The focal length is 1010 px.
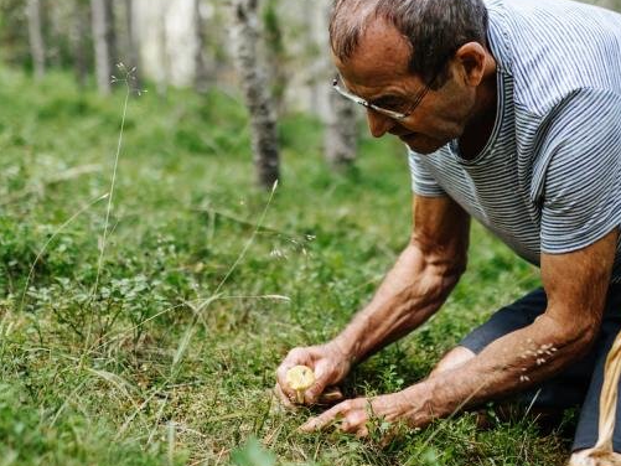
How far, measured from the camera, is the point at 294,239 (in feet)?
14.7

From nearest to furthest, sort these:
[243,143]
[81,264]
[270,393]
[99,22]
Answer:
1. [270,393]
2. [81,264]
3. [243,143]
4. [99,22]

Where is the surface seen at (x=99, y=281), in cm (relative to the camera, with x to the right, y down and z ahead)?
(-79, 19, 391)

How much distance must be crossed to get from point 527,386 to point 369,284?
4.83ft

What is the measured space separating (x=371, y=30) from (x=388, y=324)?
4.02 ft

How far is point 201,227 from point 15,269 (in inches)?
48.1

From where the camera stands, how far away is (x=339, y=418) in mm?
3172

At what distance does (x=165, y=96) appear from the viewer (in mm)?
11056

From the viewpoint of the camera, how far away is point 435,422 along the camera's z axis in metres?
3.16

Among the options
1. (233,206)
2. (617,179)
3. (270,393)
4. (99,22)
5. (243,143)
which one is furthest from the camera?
(99,22)

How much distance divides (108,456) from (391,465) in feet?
2.95

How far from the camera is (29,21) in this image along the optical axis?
19.0 m

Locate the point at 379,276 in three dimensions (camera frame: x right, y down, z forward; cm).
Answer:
(33, 21, 472)

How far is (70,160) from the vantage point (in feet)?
20.8

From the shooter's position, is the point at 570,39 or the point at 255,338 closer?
the point at 570,39

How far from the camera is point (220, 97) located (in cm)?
1279

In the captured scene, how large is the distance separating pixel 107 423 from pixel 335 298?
147 cm

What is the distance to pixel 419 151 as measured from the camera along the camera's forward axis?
3.18 meters

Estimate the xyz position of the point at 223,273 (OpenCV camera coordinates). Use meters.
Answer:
(-0.38, 0.18, 4.53)

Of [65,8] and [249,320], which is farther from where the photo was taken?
[65,8]

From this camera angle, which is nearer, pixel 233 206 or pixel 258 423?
pixel 258 423

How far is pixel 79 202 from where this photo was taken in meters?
4.94

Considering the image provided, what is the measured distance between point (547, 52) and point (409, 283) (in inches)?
42.3
